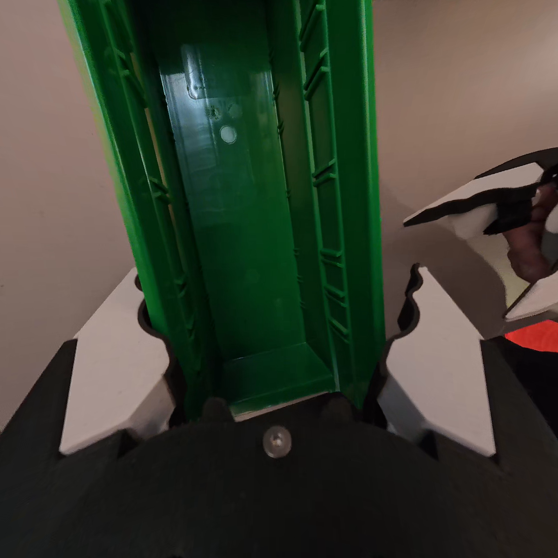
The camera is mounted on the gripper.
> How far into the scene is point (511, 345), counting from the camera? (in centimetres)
36.6
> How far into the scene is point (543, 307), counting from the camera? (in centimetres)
14.0
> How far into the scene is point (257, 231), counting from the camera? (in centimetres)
18.2
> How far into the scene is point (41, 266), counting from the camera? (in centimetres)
22.9
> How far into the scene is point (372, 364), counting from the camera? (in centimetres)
12.2
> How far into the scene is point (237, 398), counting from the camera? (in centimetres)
16.9
